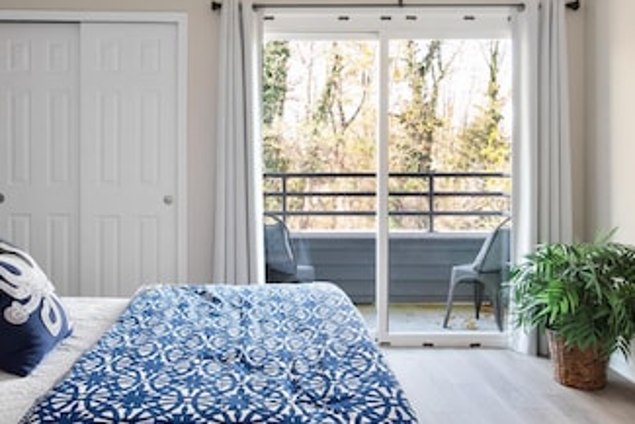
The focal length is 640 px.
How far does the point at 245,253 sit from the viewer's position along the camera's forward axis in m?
4.03

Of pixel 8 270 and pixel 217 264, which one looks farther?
pixel 217 264

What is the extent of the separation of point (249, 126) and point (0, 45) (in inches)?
65.8

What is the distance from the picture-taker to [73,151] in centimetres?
400

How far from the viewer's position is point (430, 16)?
4.17 meters

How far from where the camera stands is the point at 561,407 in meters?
3.32

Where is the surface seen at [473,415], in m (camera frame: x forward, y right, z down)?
(3.17, 0.73, 0.96)

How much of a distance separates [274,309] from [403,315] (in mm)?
2122

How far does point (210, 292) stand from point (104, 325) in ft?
1.64

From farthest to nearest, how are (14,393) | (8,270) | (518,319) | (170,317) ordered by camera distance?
(518,319) → (170,317) → (8,270) → (14,393)

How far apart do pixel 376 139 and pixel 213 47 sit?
121cm

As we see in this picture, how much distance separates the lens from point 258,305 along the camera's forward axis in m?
2.50

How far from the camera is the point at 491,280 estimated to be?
436 centimetres

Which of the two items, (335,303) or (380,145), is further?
(380,145)

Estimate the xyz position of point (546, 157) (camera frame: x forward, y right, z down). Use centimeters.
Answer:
(413, 141, -35)

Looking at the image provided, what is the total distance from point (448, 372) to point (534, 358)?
66 cm

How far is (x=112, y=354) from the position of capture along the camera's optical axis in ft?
5.97

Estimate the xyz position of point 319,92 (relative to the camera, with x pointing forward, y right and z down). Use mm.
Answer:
(4245, 2, -790)

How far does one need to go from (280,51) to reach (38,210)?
187 cm

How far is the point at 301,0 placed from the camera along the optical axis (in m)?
4.05

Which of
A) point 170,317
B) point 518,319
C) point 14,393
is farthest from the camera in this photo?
point 518,319

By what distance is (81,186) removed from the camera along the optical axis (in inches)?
158

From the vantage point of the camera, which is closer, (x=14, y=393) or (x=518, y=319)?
(x=14, y=393)
